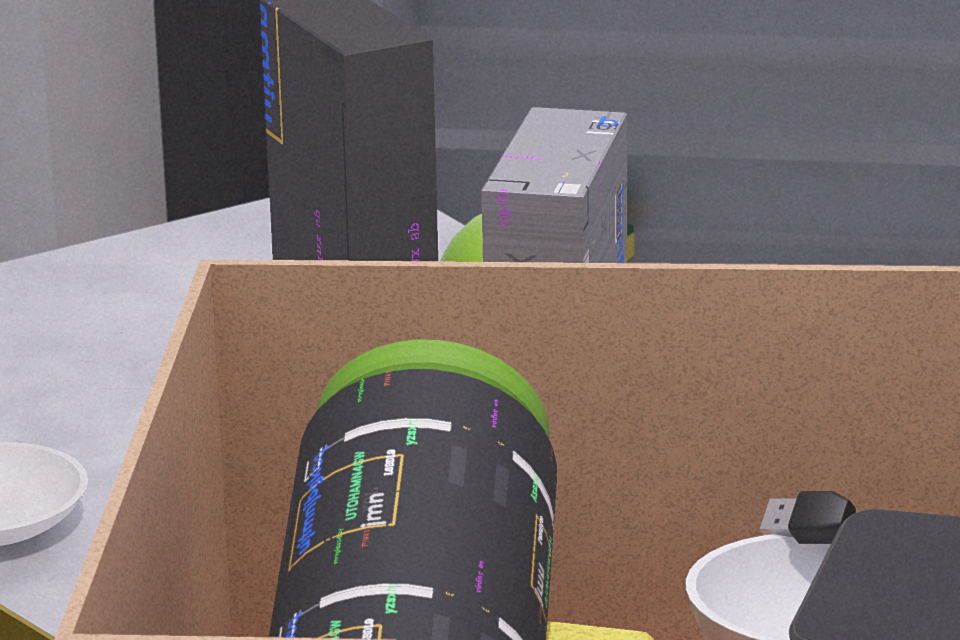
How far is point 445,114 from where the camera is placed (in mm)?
2765

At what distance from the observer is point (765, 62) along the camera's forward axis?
9.381ft

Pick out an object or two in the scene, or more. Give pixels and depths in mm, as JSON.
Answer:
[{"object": "plug", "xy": [807, 516], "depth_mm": 1007}]

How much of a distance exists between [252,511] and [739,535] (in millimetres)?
169

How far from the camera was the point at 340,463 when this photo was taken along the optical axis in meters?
0.941

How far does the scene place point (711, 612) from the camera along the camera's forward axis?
0.962 m

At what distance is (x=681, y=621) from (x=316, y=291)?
175 mm

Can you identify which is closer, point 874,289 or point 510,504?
point 510,504

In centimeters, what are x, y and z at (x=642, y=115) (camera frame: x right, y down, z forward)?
(14.0, -17.6, 275.3)

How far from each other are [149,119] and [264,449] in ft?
8.638

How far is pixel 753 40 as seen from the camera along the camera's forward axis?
2853mm

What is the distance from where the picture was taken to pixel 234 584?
1.120 meters

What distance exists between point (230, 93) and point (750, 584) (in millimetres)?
2586

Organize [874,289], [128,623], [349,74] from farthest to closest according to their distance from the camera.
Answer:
1. [349,74]
2. [874,289]
3. [128,623]

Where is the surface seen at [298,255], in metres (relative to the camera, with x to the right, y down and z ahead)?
(-0.076, -0.027, 1.336)

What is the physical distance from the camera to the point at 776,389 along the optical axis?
1.076 m

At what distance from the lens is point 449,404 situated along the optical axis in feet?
3.124

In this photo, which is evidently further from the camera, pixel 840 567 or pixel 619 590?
pixel 619 590
